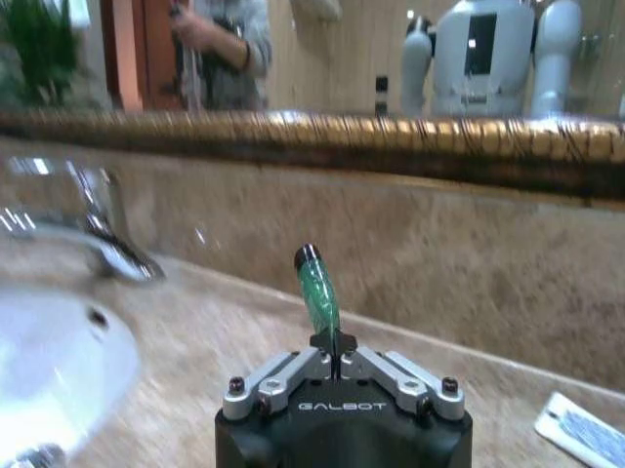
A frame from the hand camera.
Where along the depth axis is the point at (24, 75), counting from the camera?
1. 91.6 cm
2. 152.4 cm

1

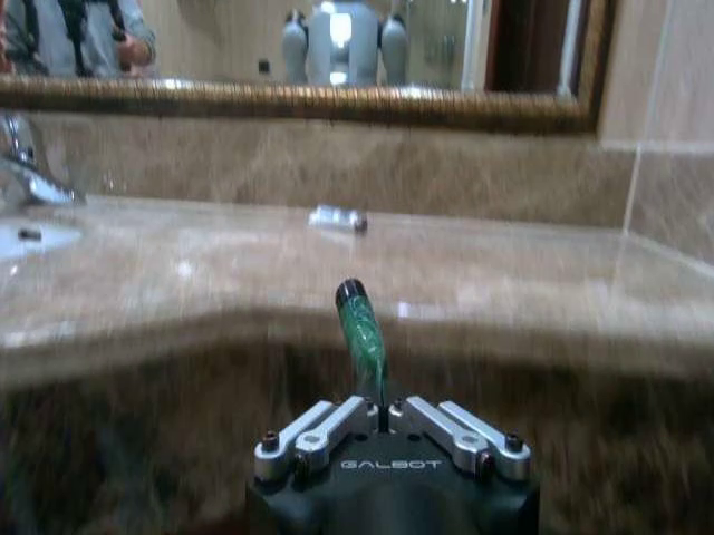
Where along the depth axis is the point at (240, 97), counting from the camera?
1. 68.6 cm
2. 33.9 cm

1

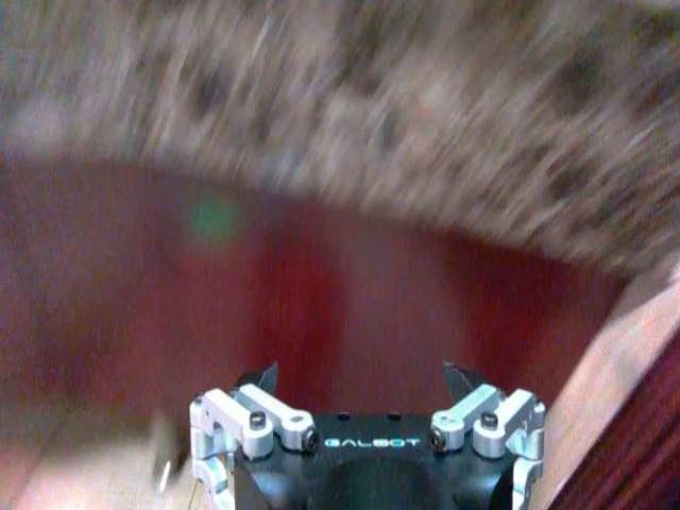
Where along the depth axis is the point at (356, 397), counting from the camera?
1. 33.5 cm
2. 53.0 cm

2

